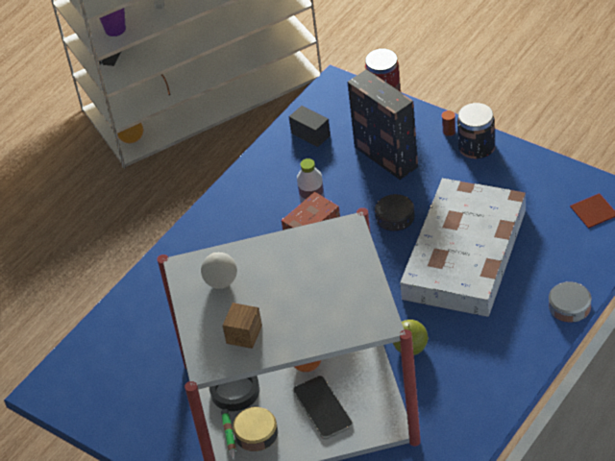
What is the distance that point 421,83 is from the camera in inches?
191.16

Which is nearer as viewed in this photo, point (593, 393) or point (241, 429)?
point (593, 393)

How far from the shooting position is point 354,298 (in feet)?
9.413

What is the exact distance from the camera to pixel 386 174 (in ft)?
11.604

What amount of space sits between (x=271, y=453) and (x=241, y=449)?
59 millimetres

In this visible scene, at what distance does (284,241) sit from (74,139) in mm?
1995

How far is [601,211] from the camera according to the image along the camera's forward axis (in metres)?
3.389

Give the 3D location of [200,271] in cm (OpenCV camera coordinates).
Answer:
(-20.0, 7.6, 295.2)

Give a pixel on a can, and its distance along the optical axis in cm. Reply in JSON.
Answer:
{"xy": [394, 212], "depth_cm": 340.6}

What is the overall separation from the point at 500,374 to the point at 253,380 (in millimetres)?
488

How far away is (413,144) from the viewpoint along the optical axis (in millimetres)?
3481

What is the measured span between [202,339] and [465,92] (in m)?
2.167

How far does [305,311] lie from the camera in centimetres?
285.9

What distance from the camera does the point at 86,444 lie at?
311.1 cm

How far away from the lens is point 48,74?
5.061 meters

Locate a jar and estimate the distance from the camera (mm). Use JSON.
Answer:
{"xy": [476, 131], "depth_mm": 3478}

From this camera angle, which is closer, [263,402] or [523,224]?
[263,402]

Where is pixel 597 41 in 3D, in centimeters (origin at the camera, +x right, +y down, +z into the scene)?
(89.8, -58.5, 490.4)

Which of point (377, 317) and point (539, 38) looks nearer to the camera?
point (377, 317)
